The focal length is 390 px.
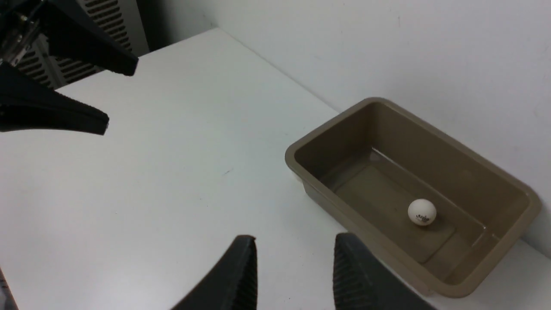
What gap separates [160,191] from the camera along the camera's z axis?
64.0cm

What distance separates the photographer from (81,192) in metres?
0.634

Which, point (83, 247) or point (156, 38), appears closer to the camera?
point (83, 247)

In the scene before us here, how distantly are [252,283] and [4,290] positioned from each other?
582mm

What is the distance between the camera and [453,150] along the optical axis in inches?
23.47

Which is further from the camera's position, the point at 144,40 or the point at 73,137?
the point at 144,40

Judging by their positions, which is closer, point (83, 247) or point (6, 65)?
point (6, 65)

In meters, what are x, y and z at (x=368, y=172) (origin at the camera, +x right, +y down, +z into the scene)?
(0.147, 0.019, 0.677)

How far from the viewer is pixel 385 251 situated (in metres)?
0.509

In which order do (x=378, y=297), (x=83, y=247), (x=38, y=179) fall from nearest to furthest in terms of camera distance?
(x=378, y=297) → (x=83, y=247) → (x=38, y=179)

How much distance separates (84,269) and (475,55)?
23.90 inches

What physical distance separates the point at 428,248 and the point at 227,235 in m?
0.300

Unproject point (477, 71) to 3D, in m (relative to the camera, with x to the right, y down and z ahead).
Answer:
(0.260, -0.121, 0.528)

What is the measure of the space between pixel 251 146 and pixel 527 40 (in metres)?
0.444

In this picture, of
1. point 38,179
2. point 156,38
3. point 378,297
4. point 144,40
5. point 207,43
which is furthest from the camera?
point 156,38

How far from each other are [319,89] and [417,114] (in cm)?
22.9

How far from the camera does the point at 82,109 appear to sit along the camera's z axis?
0.271 m

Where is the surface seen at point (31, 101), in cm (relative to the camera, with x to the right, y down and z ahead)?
(-16.2, -3.9, 25.2)

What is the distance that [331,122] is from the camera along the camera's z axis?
0.634m

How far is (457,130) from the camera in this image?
59.8 centimetres

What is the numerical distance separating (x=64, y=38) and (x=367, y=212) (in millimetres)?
473

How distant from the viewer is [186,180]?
657 millimetres

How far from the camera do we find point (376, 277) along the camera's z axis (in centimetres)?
8.8
